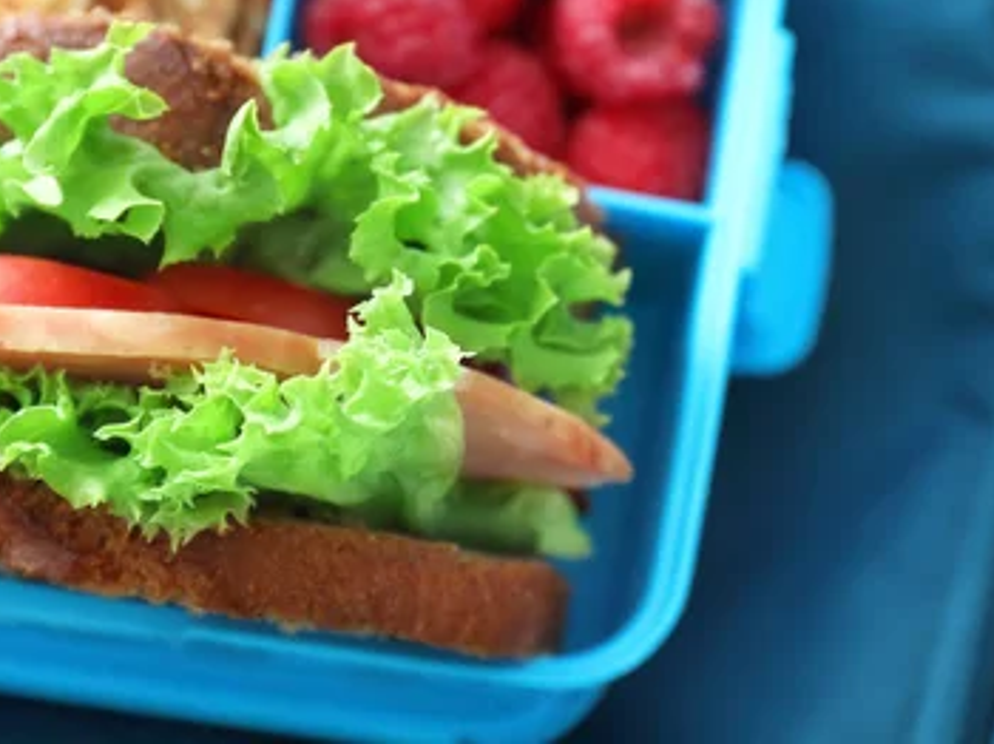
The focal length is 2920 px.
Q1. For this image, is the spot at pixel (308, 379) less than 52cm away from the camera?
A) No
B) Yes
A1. B

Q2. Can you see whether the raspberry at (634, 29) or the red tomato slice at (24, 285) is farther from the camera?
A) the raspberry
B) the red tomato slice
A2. A

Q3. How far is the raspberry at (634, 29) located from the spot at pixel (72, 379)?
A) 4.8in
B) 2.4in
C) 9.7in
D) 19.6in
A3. A

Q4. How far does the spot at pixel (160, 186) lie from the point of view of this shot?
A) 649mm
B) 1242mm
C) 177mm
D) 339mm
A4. D

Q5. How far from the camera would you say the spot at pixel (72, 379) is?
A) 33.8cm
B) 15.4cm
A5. A

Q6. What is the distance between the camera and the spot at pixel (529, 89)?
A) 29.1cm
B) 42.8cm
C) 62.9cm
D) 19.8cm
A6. B

